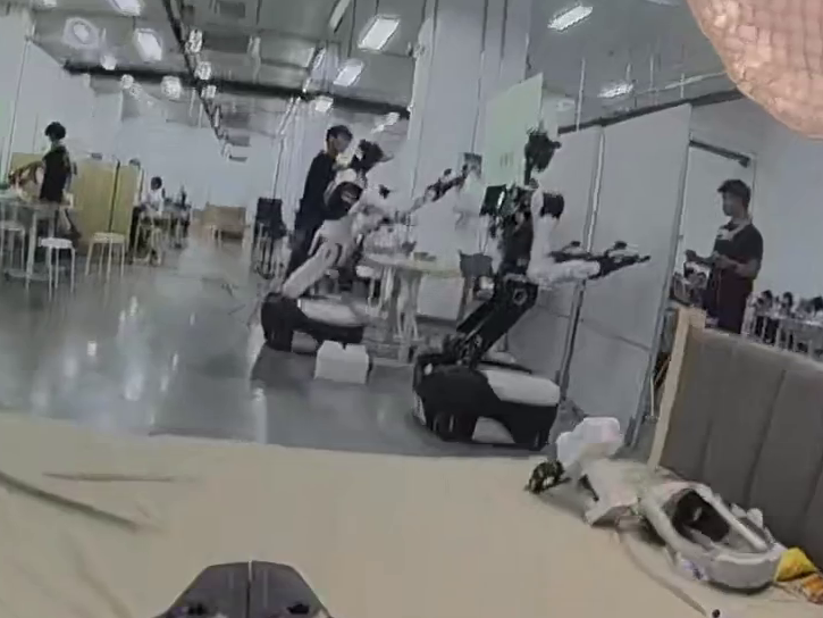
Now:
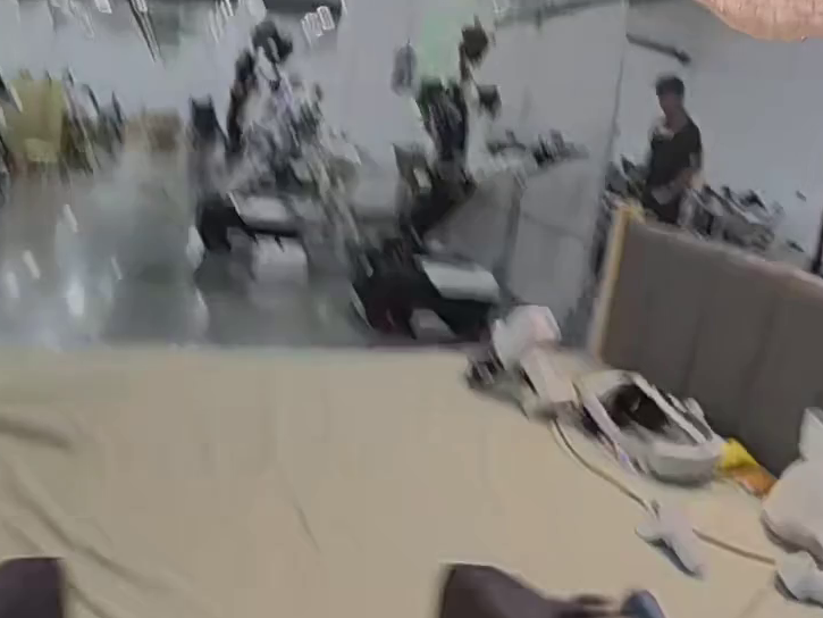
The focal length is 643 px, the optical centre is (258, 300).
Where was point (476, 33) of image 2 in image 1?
[541, 138]
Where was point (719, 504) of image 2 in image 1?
[778, 611]
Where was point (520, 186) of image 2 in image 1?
[583, 293]
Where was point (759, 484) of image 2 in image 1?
[820, 591]
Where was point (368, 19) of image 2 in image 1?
[435, 122]
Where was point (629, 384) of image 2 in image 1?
[690, 492]
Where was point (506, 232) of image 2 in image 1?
[569, 339]
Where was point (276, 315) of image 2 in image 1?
[336, 415]
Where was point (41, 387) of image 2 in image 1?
[107, 469]
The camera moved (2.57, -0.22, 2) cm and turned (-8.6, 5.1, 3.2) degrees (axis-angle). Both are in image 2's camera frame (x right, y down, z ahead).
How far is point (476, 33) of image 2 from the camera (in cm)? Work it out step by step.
Match in image 1: (541, 138)
Lens distortion: too large to triangulate
Depth ≈ 283.6 cm
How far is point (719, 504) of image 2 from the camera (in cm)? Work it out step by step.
Match in image 1: (778, 611)
Lens distortion: too large to triangulate
Depth ≈ 80.1 cm
